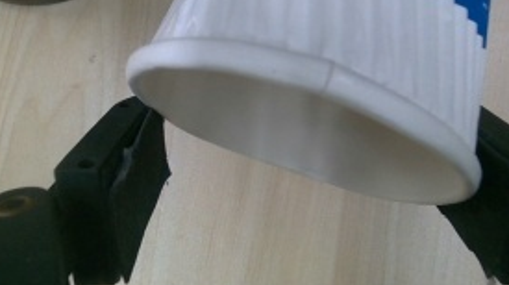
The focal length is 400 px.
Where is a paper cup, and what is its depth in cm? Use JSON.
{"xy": [311, 60], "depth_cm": 5.1}
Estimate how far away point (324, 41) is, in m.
0.052
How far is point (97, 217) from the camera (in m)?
0.068
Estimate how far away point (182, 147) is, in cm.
18.6
